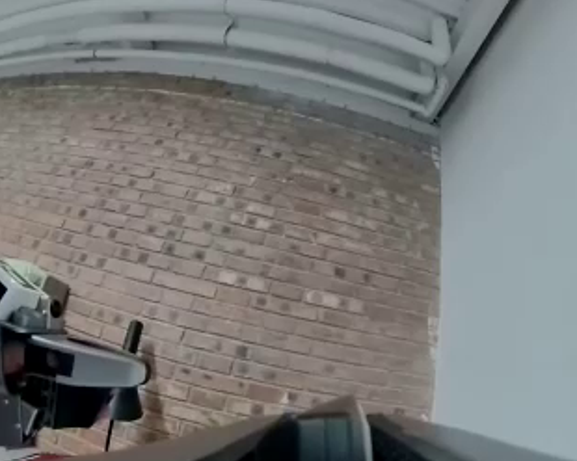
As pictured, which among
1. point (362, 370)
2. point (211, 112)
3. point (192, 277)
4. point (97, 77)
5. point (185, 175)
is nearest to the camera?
point (362, 370)

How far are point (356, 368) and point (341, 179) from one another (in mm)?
805

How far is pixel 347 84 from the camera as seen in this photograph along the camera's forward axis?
4.411 feet

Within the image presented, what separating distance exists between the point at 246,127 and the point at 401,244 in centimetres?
90.8

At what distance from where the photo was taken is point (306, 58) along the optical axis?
49.63 inches

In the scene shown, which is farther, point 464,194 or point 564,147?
point 464,194

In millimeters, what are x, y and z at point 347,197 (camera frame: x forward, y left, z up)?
(1201, -250, 145)

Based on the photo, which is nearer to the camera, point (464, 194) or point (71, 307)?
point (71, 307)

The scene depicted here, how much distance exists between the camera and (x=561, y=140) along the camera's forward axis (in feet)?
1.827

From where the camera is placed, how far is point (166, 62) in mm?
1558

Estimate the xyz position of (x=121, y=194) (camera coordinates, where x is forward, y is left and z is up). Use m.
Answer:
(1.152, 0.713, 0.170)

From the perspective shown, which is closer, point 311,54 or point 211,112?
point 311,54

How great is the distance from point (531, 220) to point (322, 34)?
4.158 ft

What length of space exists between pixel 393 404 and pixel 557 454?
1.871 feet

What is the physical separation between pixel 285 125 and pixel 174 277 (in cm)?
88.6

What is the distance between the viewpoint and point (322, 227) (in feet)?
3.682

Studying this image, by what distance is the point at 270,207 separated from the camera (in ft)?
3.781

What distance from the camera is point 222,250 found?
1.053m

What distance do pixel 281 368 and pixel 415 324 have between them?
532 millimetres

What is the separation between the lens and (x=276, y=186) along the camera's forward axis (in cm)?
120.2

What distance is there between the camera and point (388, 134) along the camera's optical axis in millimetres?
1423

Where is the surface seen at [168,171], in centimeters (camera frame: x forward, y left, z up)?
(121.3, 52.4, 26.3)

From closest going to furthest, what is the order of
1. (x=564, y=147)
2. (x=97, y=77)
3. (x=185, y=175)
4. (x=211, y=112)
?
(x=564, y=147), (x=185, y=175), (x=211, y=112), (x=97, y=77)
